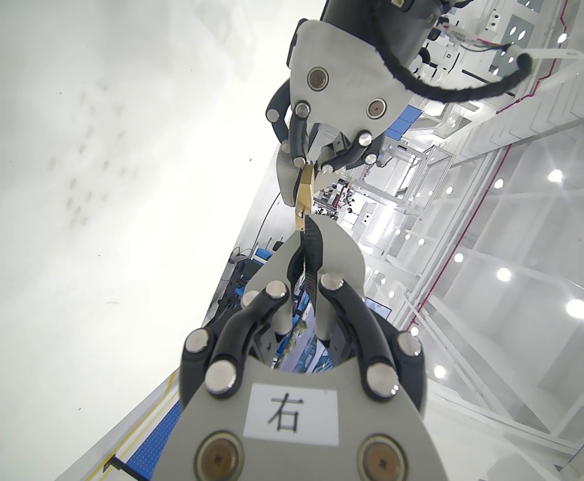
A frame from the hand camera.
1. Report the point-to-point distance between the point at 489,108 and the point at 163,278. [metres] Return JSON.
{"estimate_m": 7.95}
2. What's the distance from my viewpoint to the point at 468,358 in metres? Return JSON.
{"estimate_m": 4.48}
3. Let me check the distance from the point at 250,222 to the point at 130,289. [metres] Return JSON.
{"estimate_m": 2.41}
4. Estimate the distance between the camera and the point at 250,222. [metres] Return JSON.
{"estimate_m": 2.66}
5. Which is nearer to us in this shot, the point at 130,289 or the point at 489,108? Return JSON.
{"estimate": "point at 130,289"}
